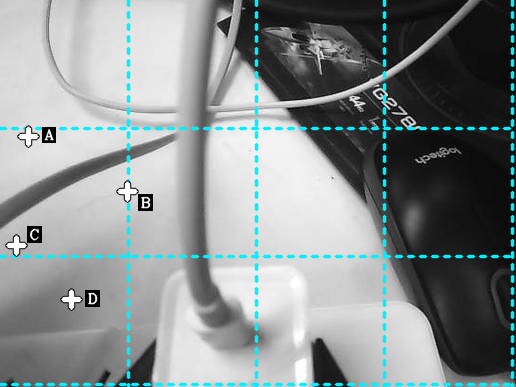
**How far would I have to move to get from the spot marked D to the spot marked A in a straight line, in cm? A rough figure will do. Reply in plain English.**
The spot marked A lies at a distance from the spot marked D of about 9 cm.

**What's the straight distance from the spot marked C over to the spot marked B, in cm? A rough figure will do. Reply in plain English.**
Measured in 3D, the distance from the spot marked C to the spot marked B is 5 cm.

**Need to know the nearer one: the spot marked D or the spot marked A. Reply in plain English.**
Comparing how far the spot marked D and the spot marked A are from the camera, the nearer is the spot marked D.

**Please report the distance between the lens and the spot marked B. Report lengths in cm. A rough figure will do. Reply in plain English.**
The distance between the lens and the spot marked B is 20 cm.

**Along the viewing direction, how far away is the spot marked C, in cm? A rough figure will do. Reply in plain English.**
The spot marked C is at a depth of 19 cm.

